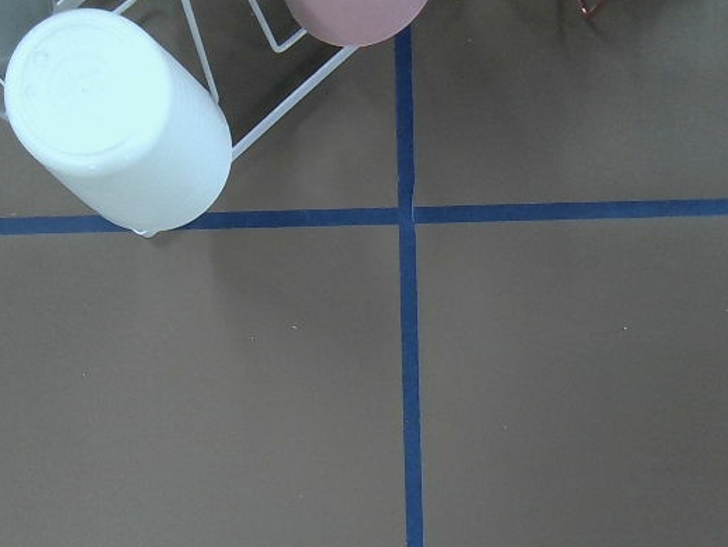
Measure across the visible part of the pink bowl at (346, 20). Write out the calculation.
Physical size ≈ 5.6 cm
Opposite edges: (297, 19), (413, 19)
Size in pixels = 413 - 297 = 116 px
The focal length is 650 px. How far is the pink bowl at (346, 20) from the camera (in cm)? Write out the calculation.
Depth = focal length × physical size / size in pixels = 650 × 5.6 / 116 = 31.4 cm
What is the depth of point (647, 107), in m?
0.38
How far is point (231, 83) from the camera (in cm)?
37.8
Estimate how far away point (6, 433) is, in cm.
38.4
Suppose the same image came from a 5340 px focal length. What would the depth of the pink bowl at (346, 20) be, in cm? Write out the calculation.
Depth = focal length × physical size / size in pixels = 5340 × 5.6 / 116 = 257.8 cm
